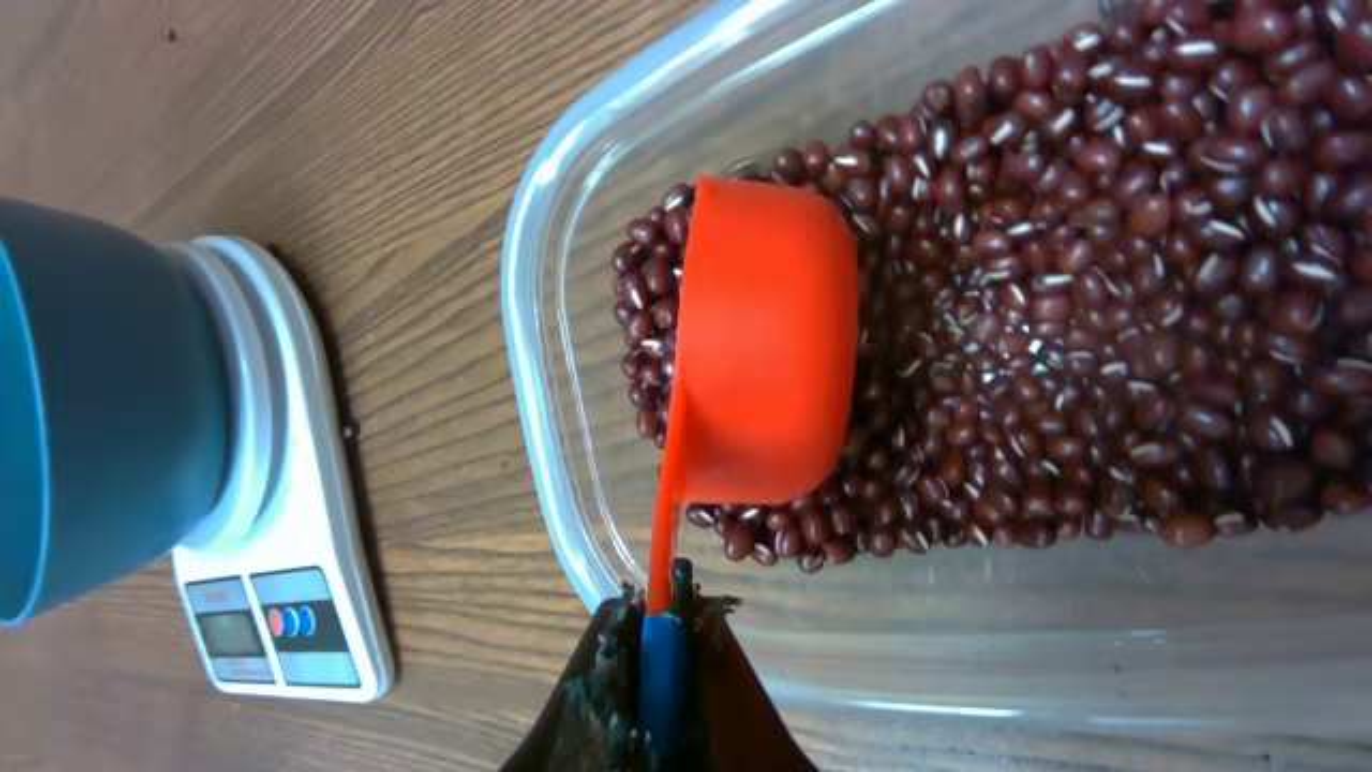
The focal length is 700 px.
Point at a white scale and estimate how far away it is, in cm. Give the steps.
Location: (273, 580)
Edge pixels: (200, 238), (301, 697)
Size in pixels = √((301 − 200)² + (697 − 238)²) = 470 px
Real size ≈ 21.3 cm
Distance = focal length × real size ÷ size in pixels = 700 × 21.3 ÷ 470 = 31.7 cm
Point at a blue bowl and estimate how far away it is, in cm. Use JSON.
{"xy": [112, 365], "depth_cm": 23.7}
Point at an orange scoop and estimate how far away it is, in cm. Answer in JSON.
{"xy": [768, 279], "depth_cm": 11.2}
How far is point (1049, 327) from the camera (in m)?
0.134
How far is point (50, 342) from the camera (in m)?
0.221
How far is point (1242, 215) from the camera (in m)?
0.109
